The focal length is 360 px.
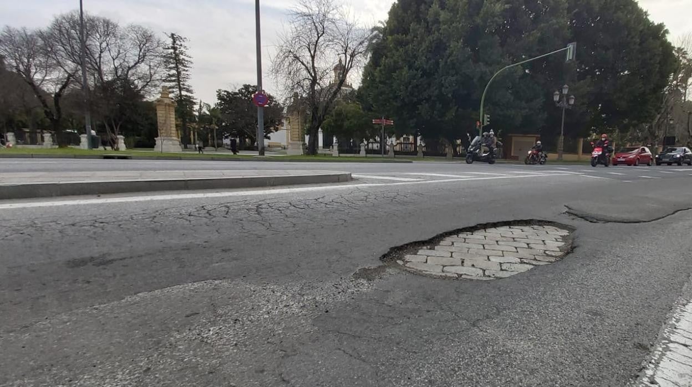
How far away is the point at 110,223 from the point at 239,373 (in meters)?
3.20

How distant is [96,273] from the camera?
2.82m

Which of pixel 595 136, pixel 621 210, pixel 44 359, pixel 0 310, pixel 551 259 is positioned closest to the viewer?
pixel 44 359

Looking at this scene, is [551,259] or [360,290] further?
[551,259]

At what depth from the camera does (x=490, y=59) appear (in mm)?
24781

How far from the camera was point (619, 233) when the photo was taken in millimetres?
4770

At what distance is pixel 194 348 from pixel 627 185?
12511 millimetres

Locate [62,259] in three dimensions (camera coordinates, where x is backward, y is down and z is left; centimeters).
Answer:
(-304, 57, 242)

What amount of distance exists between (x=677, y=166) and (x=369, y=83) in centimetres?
2583

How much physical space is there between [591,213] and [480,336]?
16.6 ft

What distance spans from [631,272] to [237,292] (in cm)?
354

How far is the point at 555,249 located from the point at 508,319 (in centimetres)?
203

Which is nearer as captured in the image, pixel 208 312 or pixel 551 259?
pixel 208 312

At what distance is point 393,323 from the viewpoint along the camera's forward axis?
225cm

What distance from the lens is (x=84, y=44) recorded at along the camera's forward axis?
81.4 feet

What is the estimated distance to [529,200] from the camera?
6949mm

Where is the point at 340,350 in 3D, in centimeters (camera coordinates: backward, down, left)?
(-196, 86, 3)

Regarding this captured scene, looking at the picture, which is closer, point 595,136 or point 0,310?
point 0,310

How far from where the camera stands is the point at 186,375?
1.72m

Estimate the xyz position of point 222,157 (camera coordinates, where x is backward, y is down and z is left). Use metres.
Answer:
(-18.25, -1.86, 6.36)

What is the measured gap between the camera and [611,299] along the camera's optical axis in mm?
2723

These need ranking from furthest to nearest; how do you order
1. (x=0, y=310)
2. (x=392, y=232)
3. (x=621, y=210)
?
(x=621, y=210)
(x=392, y=232)
(x=0, y=310)

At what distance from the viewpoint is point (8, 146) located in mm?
29750
